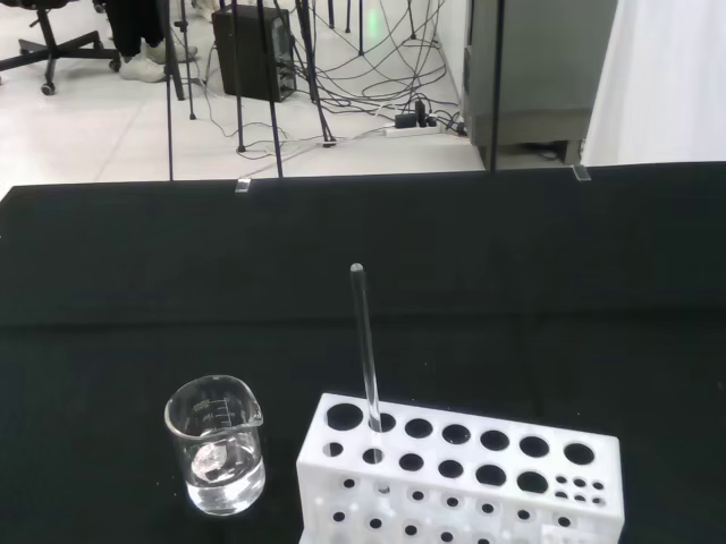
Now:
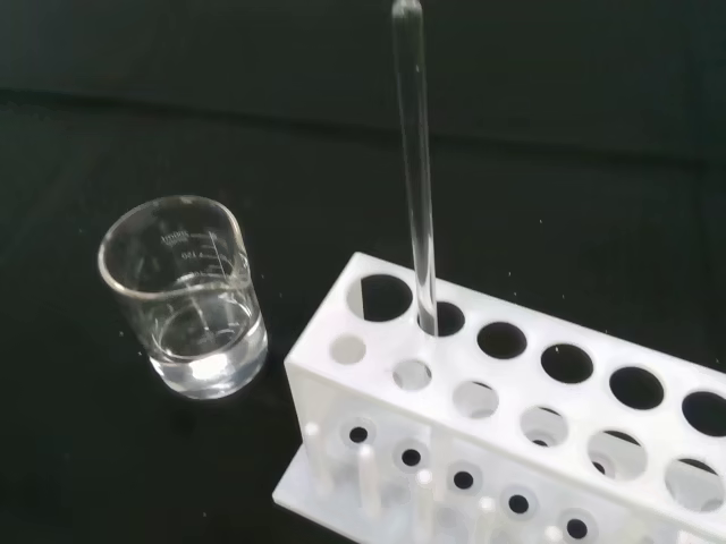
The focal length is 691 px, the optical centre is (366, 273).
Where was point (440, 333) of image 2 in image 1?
[383, 430]
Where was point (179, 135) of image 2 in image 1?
[165, 342]
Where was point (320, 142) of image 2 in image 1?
[269, 333]
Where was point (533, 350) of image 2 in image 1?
[437, 430]
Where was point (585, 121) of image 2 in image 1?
[443, 297]
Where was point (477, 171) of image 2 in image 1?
[380, 338]
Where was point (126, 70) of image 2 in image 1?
[112, 302]
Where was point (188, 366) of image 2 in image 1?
[221, 488]
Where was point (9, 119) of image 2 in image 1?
[28, 349]
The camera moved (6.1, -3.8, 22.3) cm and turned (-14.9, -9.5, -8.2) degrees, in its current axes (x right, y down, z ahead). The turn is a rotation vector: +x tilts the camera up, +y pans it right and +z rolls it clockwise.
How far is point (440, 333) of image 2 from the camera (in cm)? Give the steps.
In image 1: (383, 430)
Lens distortion: small
Without the rotation = (383, 430) rotated by (14.9, 9.5, 8.2) degrees = (488, 258)
Shift in y = 258 − 333 = -75 px
Pixels from centre = 258 − 273 = -15 px
Depth = (focal length × move down − pixels from centre × move ahead) / shift = (691 × (-3.8) − (-15) × 22.3) / (-75) = (-2625.8 − (-334.5)) / (-75) = -2291.3 / (-75) = 30.6 cm
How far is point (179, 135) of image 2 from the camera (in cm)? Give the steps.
In image 1: (165, 342)
Lens distortion: small
Without the rotation = (165, 342) rotated by (14.9, 9.5, 8.2) degrees = (288, 141)
Shift in x = 288 − 179 = 109 px
Pixels from centre = 288 − 366 = -78 px
Depth = (focal length × move right − pixels from centre × move ahead) / shift = (691 × 6.1 − (-78) × 22.3) / 109 = (4215.1 − (-1739.4)) / 109 = 5954.5 / 109 = 54.6 cm
